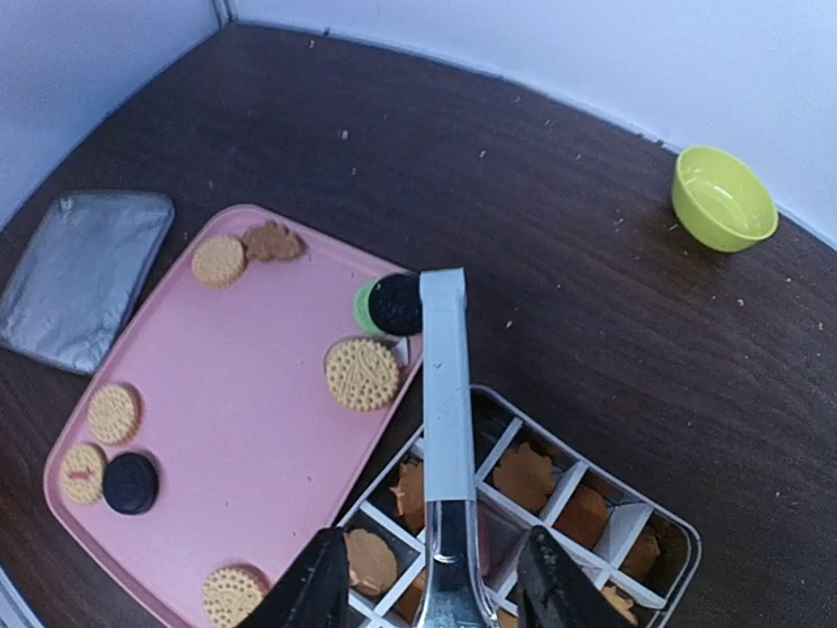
Operator: What distance lies between the small green bowl @ (722, 202) and the tips of the gripper?
[A] 0.233 meters
[B] 0.816 meters
[C] 1.525 meters
[D] 0.436 meters
Robot: [D]
Operator: Under 0.1 meters from my fingertips to the black cookie @ (128, 484)?
[A] No
[B] Yes
Robot: [A]
Operator: Determine whether the tan biscuit @ (83, 465) or the round tan cookie @ (361, 369) is closer to the gripper's fingertip.
[A] the round tan cookie
[B] the tan biscuit
Robot: [A]
